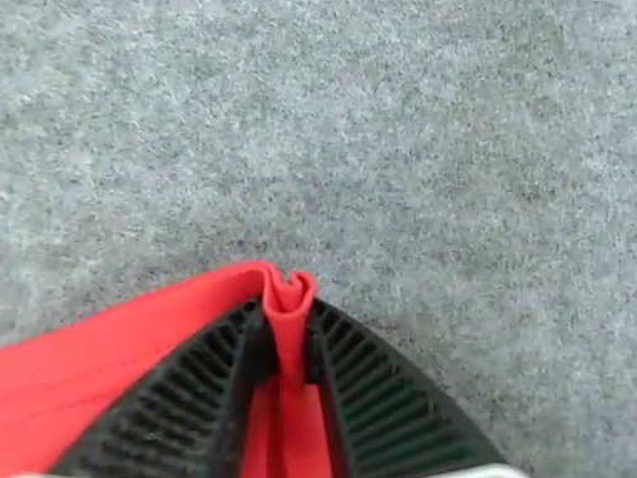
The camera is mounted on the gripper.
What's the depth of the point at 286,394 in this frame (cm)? Estimated at 13.8 cm.
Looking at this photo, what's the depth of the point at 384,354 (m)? Its depth is about 0.111 m.
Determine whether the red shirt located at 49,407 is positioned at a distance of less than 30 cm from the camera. yes
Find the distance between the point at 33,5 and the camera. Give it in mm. The depth is 169 mm.
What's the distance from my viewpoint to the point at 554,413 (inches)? 6.6 in from the camera.
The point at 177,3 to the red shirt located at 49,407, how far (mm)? Close to 120 mm.
